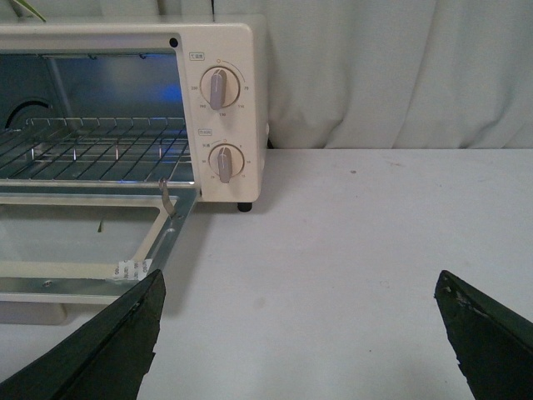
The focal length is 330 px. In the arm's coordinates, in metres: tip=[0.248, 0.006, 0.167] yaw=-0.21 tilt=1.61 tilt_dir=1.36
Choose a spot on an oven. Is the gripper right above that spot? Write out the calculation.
Oven: pixel (250, 99)
Spot straight below the gripper: below the picture
Offset right in the picture ≈ -0.023 m
Offset up in the picture ≈ 0.235 m
Picture right, in the arm's axes = (cos(yaw), sin(yaw)) = (cos(-0.21), sin(-0.21)) = (0.978, -0.208)
Picture up, in the arm's axes = (-sin(yaw), cos(yaw)) = (0.208, 0.978)
Move = offset right × picture right + offset up × picture up = -0.023 × (0.978, -0.208) + 0.235 × (0.208, 0.978) = (0.026, 0.235) m
Goal = tip + move = (0.248, 0.006) + (0.026, 0.235) = (0.274, 0.241) m
Distance to move = √(0.026² + 0.235²) = 0.236 m
Lined up (within 0.02 m)? 0.236 ≥ 0.02, so no
